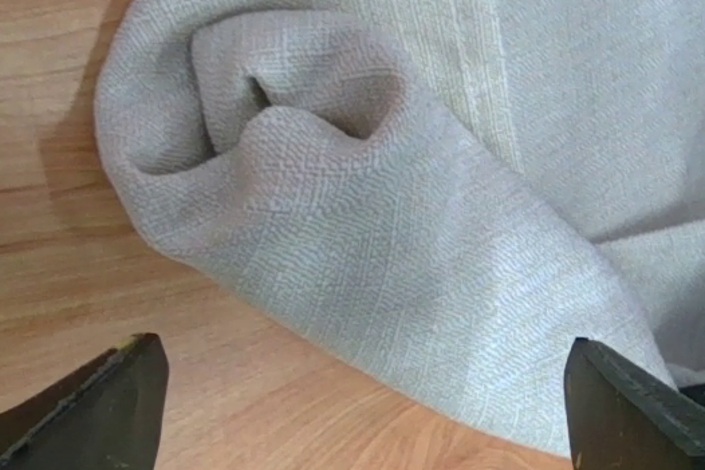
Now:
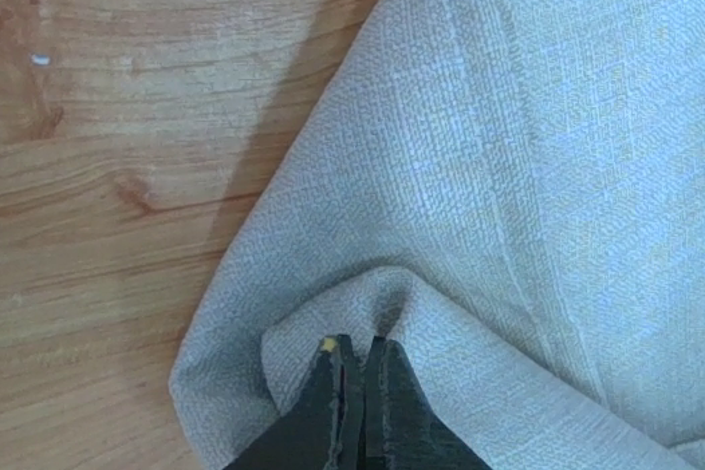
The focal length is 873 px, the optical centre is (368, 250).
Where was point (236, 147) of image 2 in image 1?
[8, 137]
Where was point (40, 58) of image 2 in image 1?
out of view
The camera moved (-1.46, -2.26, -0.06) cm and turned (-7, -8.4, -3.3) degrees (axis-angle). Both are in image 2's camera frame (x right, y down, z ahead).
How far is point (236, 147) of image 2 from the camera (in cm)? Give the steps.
In image 1: (8, 137)
Lens distortion: small
Without the rotation = (8, 137) rotated by (7, 8.4, 3.3) degrees = (153, 18)
Shift in y = 18 - 147 = -129 px
Pixels from centre = 18 - 250 = -232 px
Depth = (focal length × move down - pixels from centre × move ahead) / shift = (873 × (-2.26) - (-232) × (-0.06)) / (-129) = (-1972.98 - 13.92) / (-129) = -1986.9 / (-129) = 15.4 cm
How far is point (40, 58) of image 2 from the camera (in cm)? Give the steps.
In image 1: out of view, so can't triangulate
Depth ≈ 13.3 cm
